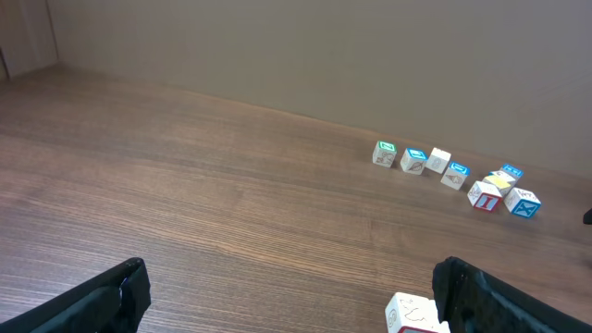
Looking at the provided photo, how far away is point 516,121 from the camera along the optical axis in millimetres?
577

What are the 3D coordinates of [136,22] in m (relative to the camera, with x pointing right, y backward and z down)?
(-0.306, -0.563, -0.274)

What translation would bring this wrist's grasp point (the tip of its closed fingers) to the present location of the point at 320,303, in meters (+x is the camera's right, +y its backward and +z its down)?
(0.021, -0.171, 0.087)

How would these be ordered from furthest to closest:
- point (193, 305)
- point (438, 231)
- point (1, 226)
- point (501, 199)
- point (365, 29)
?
point (365, 29) > point (501, 199) > point (438, 231) > point (1, 226) > point (193, 305)

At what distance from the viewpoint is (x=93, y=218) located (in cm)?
29.6

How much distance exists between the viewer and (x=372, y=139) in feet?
1.924

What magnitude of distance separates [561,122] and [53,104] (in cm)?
89.8

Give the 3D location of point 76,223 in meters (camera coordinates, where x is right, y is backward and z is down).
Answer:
(-0.215, -0.289, 0.054)

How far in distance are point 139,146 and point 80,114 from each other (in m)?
0.136

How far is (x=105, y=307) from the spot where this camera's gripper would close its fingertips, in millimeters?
51

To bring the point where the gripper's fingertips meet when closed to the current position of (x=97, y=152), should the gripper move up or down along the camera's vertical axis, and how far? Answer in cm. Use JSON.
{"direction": "up", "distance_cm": 5.4}

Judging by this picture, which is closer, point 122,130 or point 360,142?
point 122,130

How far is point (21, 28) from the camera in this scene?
530 millimetres

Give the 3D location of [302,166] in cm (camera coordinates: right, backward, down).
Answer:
(0.8, -45.2, -0.1)

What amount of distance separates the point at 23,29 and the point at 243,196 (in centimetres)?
53.7

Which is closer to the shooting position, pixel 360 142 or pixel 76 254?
pixel 76 254

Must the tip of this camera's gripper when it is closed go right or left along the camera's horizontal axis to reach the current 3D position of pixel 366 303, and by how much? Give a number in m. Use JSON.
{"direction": "right", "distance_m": 0.064}

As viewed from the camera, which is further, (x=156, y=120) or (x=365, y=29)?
(x=365, y=29)

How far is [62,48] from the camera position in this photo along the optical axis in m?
0.603

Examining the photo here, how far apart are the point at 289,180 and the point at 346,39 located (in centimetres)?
29.5

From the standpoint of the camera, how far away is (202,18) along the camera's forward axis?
0.548 metres

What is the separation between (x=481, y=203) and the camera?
0.444 metres

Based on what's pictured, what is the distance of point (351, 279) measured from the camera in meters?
0.294

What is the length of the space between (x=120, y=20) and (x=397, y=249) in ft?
2.050

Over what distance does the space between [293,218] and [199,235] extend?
0.107m

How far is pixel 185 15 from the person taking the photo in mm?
547

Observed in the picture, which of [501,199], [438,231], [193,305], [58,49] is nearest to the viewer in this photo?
[193,305]
